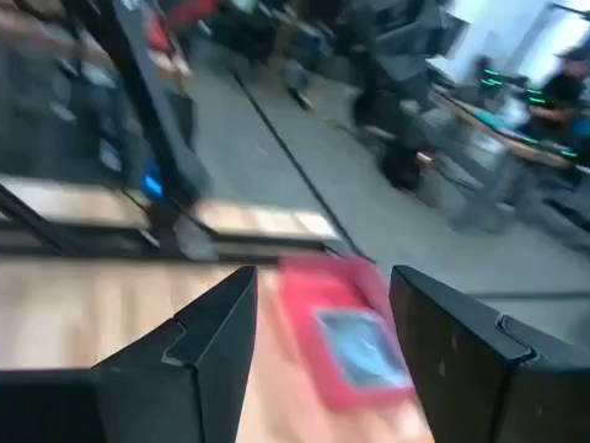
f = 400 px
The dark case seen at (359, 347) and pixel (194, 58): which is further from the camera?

pixel (194, 58)

